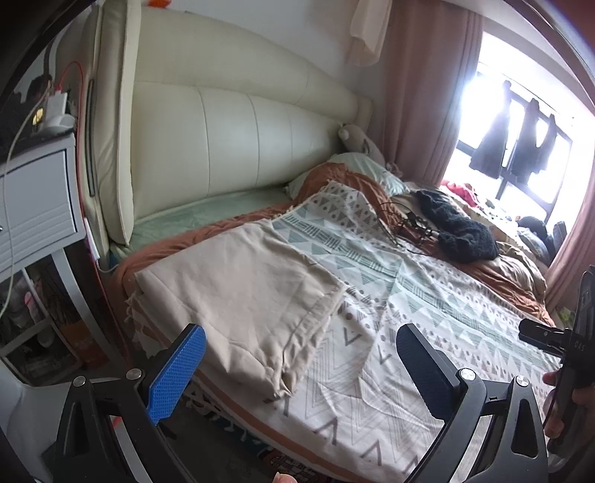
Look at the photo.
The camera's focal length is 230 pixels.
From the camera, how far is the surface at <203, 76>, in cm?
46.6
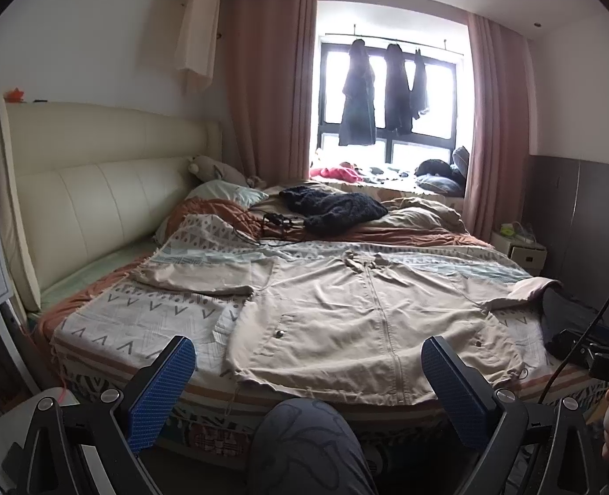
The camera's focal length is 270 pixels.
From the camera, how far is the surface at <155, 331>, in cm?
51.7
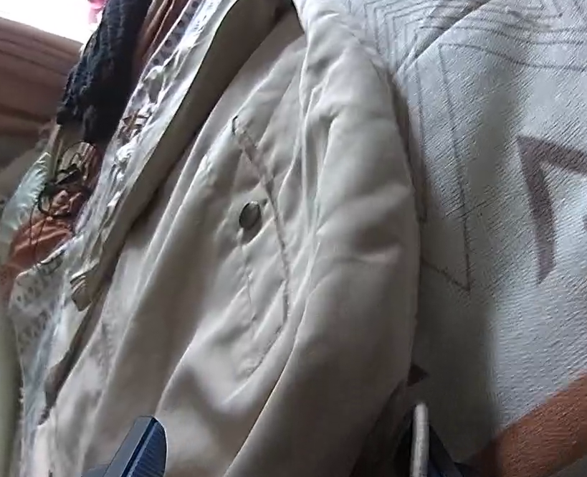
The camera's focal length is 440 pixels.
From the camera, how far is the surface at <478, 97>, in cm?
12.7
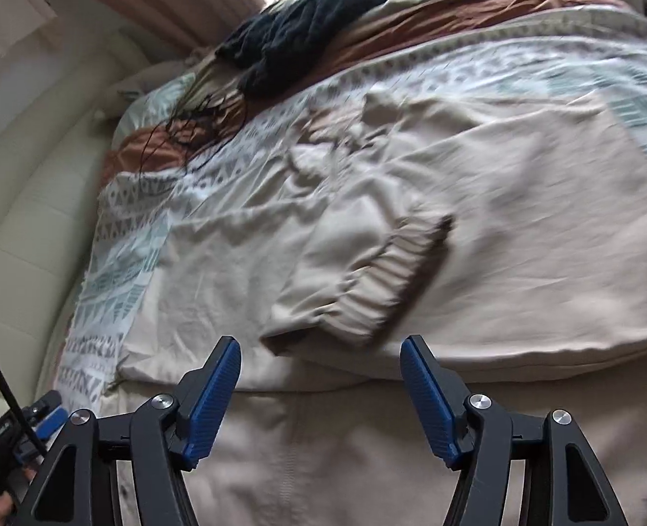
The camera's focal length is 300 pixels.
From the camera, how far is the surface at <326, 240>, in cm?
23.4
